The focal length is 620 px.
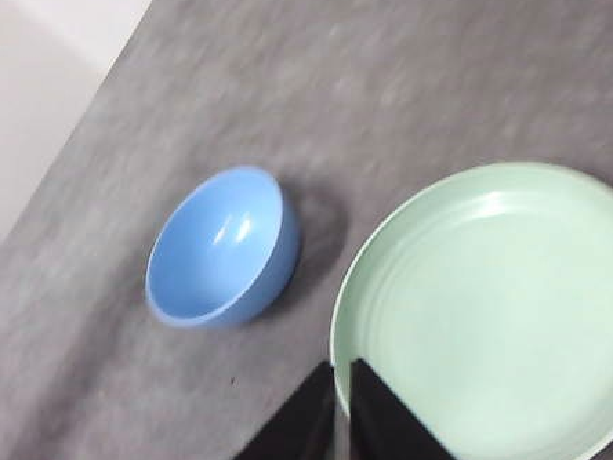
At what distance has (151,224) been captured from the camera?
642mm

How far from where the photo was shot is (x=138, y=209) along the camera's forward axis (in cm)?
66.9

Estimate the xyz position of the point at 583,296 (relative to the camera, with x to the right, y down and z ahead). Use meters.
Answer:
(0.156, 0.037, 0.344)

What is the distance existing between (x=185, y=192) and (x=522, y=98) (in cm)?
34.3

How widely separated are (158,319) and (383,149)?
249mm

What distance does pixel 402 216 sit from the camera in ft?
1.374

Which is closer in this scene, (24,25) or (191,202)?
(191,202)

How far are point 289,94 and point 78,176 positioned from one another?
1.063 feet

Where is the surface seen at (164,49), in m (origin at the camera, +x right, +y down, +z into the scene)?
(-0.185, -0.238, 0.832)

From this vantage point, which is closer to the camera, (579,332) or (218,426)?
(579,332)

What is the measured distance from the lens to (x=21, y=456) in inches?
22.61

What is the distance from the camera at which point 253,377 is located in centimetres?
46.1

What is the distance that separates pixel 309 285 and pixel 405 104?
17.0cm

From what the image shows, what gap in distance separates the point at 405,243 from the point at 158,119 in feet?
1.401

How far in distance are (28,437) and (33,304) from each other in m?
0.160

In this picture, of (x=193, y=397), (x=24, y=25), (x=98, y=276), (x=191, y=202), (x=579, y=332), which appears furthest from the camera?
(x=24, y=25)

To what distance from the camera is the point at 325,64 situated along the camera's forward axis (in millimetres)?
605

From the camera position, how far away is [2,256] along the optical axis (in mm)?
798

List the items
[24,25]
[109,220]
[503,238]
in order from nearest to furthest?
[503,238], [109,220], [24,25]

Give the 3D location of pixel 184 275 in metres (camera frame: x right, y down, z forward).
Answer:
(-0.101, 0.038, 0.520)

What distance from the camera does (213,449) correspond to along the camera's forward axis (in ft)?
1.472

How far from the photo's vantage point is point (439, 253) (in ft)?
1.339

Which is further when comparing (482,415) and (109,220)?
(109,220)
